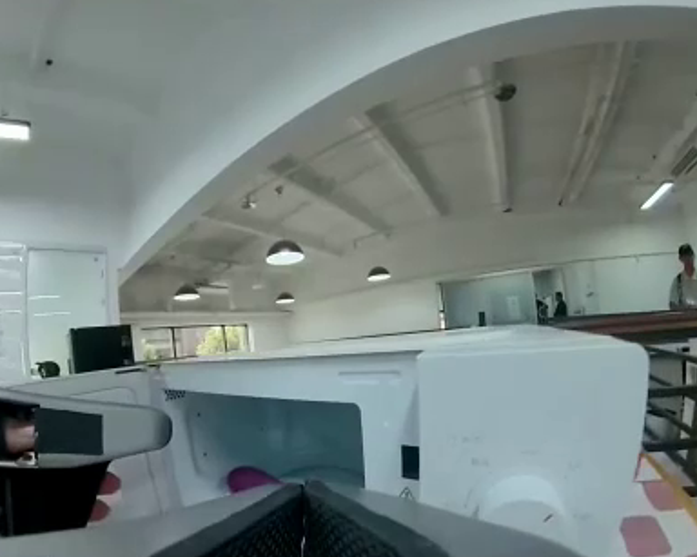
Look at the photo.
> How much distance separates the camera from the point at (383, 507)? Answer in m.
0.071 m
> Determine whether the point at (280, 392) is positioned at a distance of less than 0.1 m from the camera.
no
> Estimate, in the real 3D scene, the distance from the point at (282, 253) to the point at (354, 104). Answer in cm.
247.7 cm
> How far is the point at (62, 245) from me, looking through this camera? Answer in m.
2.270 m
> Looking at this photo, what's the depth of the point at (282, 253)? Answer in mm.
3621 mm
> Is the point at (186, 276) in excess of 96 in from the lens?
yes
